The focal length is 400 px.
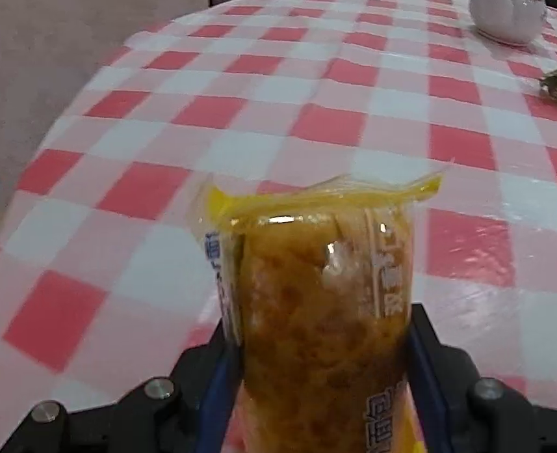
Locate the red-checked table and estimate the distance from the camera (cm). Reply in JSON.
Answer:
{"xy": [320, 119], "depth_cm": 33.0}

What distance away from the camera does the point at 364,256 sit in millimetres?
96

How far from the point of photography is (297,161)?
0.944 ft

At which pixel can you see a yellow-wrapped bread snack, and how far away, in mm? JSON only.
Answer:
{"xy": [320, 347], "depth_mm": 95}

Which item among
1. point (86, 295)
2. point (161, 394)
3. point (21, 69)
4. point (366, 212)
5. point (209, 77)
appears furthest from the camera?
point (21, 69)

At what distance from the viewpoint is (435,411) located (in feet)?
0.243

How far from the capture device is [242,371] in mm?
101

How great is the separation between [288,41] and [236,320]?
0.461 meters

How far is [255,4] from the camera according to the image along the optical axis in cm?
62.7

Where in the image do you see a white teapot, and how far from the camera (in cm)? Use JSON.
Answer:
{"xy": [509, 2], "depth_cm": 43.0}

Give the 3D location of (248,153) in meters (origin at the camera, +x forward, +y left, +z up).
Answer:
(0.297, 0.023, 0.054)

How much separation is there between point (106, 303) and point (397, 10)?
638mm

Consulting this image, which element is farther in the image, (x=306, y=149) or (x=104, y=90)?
(x=104, y=90)

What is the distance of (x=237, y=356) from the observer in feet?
0.324

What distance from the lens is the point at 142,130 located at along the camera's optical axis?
1.094 feet

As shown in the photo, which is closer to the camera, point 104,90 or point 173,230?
point 173,230

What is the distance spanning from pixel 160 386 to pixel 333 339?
0.043 metres

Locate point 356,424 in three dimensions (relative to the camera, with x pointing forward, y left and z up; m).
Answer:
(0.099, -0.020, -0.055)

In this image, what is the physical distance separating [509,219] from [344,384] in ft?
0.653

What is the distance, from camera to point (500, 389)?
0.070 meters
